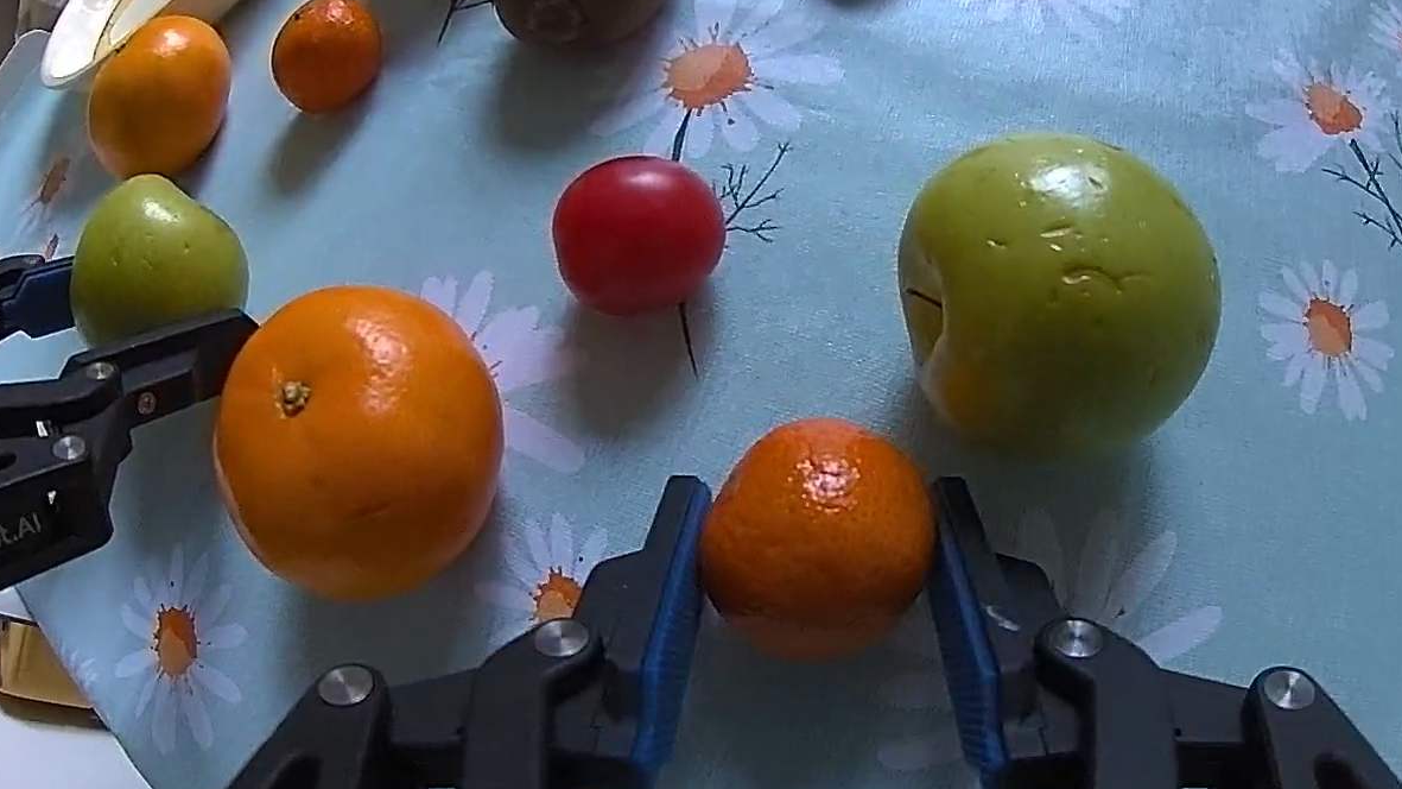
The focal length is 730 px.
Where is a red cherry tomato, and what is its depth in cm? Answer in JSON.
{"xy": [640, 227], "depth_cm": 12.9}
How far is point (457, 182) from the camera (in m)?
0.166
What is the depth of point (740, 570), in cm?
9.8
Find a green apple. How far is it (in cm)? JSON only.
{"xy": [1055, 270], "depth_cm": 9.2}
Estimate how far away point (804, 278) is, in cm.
14.9
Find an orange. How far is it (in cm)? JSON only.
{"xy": [356, 430], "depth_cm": 9.6}
